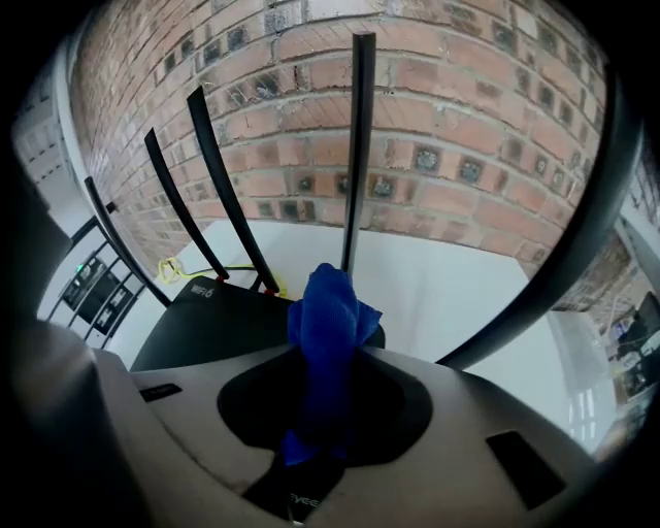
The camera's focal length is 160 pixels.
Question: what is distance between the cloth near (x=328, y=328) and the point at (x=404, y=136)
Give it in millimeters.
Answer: 281mm

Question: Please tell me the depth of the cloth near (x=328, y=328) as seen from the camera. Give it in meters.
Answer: 0.087m

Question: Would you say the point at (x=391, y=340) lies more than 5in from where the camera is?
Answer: yep

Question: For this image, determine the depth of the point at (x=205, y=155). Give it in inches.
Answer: 3.1in

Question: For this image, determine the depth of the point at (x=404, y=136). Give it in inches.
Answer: 7.4in

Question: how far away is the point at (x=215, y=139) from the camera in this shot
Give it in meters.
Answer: 0.077m

